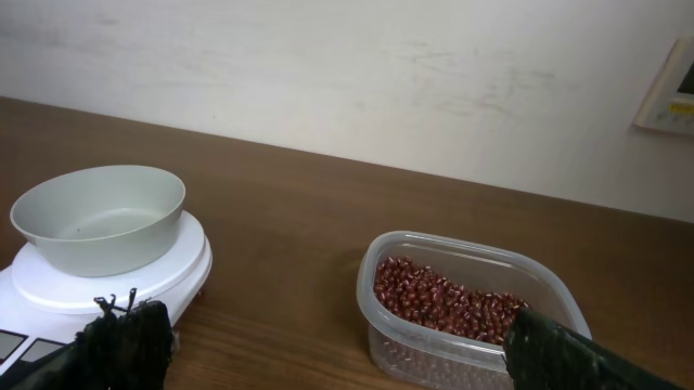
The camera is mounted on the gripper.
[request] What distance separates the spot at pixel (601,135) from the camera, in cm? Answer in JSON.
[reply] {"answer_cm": 54.1}
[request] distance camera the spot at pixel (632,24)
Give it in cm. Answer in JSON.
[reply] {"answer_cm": 46.9}
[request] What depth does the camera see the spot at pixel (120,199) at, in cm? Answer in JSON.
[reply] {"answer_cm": 33.9}
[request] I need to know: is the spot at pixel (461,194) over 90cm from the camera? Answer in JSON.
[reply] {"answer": false}
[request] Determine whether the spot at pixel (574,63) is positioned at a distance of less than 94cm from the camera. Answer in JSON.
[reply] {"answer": true}
